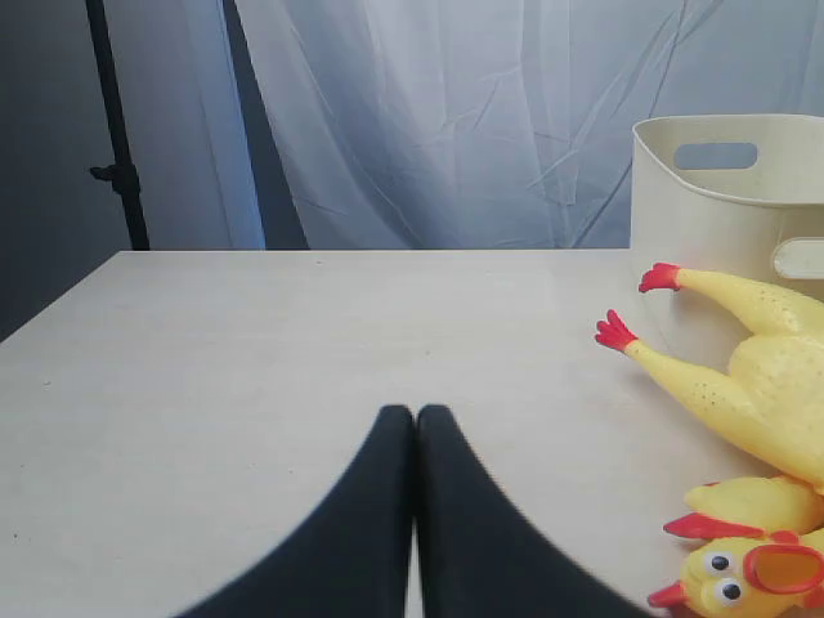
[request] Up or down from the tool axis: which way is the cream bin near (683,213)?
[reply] down
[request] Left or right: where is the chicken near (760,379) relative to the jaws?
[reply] right
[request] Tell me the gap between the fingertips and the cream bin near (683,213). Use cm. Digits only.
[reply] 37.2
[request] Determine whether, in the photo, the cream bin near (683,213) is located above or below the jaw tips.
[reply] above
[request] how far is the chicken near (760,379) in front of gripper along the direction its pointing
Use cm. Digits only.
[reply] 19.5
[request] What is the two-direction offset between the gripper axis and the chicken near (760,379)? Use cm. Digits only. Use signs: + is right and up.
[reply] 18.1, -9.5
